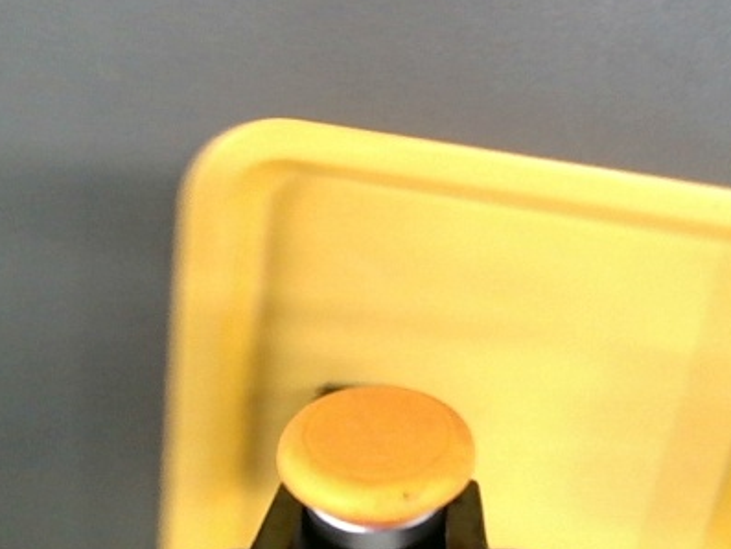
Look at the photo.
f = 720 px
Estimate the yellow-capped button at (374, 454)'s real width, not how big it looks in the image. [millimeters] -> roughly 40 mm
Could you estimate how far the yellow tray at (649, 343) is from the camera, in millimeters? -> roughly 304 mm
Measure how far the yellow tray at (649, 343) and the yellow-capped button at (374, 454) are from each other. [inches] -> roughly 7.7 in
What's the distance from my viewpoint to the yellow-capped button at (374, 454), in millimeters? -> roughly 142 mm
